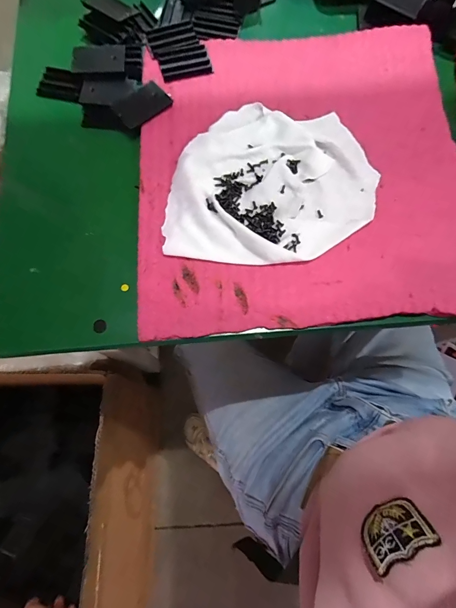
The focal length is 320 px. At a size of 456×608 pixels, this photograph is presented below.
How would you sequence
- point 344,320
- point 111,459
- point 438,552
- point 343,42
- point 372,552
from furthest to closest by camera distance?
point 111,459
point 343,42
point 344,320
point 372,552
point 438,552

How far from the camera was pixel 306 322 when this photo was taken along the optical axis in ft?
0.94

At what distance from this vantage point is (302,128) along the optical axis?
32.4 cm

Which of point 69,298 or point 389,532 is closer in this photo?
point 389,532

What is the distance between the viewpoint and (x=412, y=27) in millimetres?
370

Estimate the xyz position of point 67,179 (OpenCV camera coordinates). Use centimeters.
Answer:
(-15.7, -12.2, 31.5)

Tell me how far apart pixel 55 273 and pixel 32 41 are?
0.29 meters

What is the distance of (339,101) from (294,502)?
439 mm

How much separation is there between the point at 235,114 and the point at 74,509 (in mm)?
859

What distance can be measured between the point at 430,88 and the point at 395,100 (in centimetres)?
4.3

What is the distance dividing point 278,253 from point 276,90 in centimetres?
18.8

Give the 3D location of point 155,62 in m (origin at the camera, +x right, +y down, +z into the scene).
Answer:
(-0.078, -0.257, 0.350)

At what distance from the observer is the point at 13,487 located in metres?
0.74

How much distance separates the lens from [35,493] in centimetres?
73.8

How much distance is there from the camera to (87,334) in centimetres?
27.7

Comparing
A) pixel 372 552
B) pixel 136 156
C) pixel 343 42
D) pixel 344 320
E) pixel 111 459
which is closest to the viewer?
pixel 372 552

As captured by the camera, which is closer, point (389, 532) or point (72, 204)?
point (389, 532)

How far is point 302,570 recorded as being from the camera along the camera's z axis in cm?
30.7

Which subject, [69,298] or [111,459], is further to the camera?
[111,459]

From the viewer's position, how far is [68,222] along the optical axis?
30.6 cm

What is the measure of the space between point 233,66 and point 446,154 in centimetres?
23.8

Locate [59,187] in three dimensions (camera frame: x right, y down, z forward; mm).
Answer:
(-164, -113, 312)

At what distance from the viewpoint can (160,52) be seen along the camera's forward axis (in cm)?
35.4
